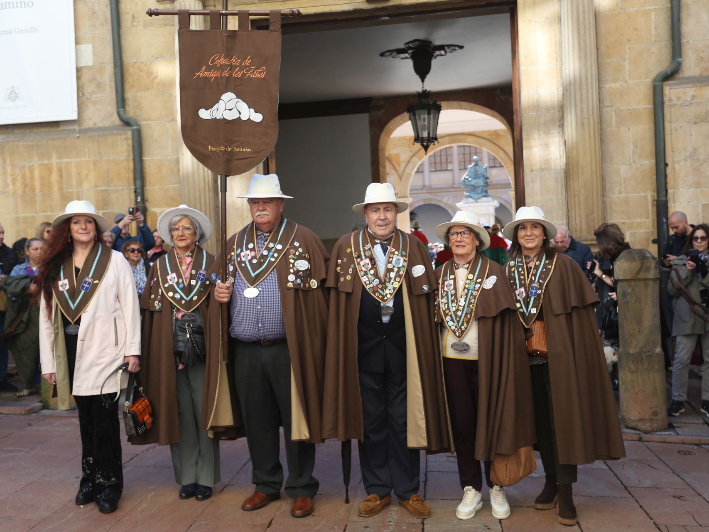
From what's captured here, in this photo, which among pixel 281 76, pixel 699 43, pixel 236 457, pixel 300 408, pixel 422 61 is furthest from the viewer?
pixel 281 76

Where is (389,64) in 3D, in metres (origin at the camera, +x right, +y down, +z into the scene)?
(0.61, -3.52, 13.26)

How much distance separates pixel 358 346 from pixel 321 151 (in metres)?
12.4

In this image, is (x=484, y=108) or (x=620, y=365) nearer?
(x=620, y=365)

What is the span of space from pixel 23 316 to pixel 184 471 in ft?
12.2

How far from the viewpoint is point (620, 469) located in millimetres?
5166

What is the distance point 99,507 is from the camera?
15.3 ft

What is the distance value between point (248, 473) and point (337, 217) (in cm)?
1167

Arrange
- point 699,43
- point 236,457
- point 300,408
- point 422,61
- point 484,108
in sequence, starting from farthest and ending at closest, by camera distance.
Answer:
point 484,108 → point 422,61 → point 699,43 → point 236,457 → point 300,408

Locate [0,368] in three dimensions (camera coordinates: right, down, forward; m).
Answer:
(-3.76, 1.08, 8.10)

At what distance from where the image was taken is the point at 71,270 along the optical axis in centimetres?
470

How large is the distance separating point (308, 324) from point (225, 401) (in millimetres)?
705

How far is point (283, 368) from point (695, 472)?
2.88m

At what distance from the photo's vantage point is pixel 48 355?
4.73m

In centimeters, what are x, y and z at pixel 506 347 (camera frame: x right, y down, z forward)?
(86, 46, 428)

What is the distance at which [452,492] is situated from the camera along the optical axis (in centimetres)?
483

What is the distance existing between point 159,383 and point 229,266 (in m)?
0.87

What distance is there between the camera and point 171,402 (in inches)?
186

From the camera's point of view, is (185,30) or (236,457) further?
(236,457)

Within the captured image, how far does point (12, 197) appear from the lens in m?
9.40

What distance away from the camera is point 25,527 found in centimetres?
447

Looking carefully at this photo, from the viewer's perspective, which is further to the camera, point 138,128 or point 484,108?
point 484,108

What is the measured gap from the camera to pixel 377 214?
4.53m
